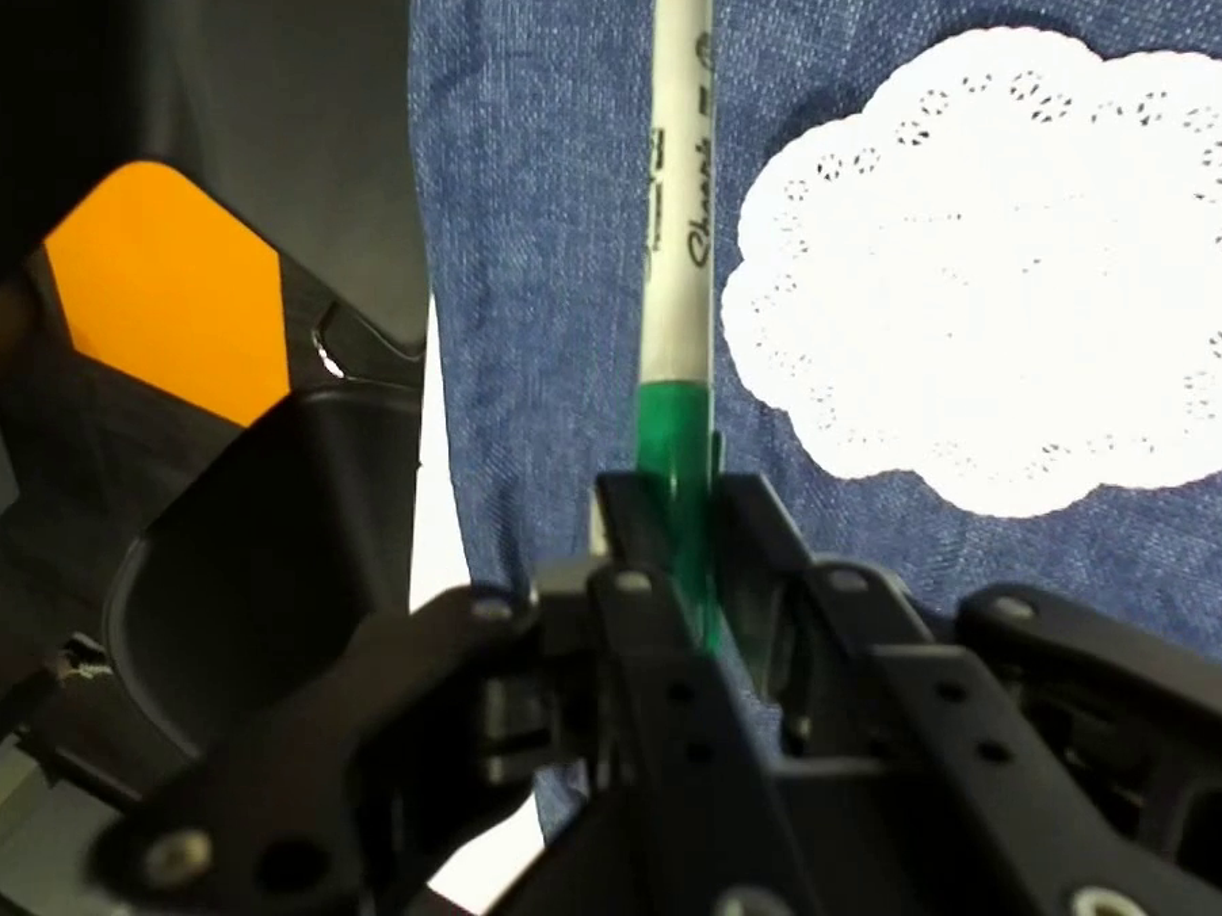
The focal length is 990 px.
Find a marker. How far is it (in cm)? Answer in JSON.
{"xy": [679, 460], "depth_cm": 16.4}
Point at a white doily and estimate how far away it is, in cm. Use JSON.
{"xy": [1039, 277], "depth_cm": 44.4}
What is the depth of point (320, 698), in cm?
10.3
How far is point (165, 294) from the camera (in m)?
1.907
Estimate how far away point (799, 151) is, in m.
0.459
